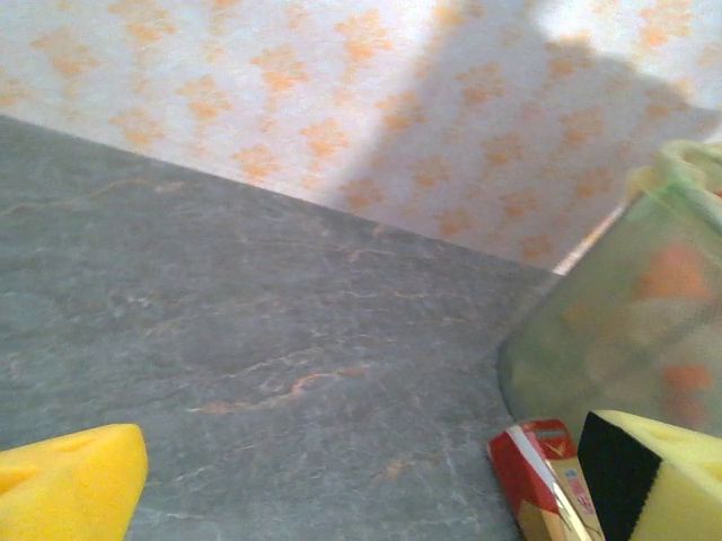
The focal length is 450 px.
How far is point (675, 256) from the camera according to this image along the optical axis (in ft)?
1.083

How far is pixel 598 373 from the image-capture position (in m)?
0.395

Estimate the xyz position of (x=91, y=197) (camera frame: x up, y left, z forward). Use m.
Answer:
(0.079, 0.284, 0.474)

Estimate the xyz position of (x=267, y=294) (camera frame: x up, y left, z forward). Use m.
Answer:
(-0.025, 0.094, 0.475)

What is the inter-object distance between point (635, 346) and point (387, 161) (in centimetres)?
34.4

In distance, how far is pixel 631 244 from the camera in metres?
0.370

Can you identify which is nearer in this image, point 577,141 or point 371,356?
point 371,356

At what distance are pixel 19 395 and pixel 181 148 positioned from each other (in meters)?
0.329

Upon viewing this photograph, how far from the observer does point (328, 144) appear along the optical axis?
0.546 metres

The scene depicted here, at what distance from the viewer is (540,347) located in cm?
46.7

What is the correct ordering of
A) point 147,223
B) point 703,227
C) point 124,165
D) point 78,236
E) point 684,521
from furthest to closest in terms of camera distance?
point 124,165, point 147,223, point 78,236, point 703,227, point 684,521

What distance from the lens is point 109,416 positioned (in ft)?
1.116

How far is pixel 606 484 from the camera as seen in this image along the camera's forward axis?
0.083m

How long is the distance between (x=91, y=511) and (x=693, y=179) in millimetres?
398

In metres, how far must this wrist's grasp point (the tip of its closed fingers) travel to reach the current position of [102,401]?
0.328

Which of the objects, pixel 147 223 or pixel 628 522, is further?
pixel 147 223

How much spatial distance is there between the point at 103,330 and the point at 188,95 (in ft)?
0.910

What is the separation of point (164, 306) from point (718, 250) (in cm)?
44.8

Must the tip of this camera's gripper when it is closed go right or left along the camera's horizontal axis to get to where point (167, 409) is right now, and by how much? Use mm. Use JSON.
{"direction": "left", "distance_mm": 154}

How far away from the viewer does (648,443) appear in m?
0.072

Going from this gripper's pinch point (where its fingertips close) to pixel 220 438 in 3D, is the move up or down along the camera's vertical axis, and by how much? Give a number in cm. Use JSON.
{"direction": "down", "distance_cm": 10.2}

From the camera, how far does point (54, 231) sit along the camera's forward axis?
16.89 inches

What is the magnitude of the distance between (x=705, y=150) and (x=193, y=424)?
53.1cm

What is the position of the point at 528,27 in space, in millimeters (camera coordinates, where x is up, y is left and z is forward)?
(253, -179, 455)

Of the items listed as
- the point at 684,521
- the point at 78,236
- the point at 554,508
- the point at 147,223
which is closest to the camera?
the point at 684,521

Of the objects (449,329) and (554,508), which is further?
(449,329)

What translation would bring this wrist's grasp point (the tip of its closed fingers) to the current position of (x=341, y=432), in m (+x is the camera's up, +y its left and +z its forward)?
(-0.111, 0.014, 0.308)
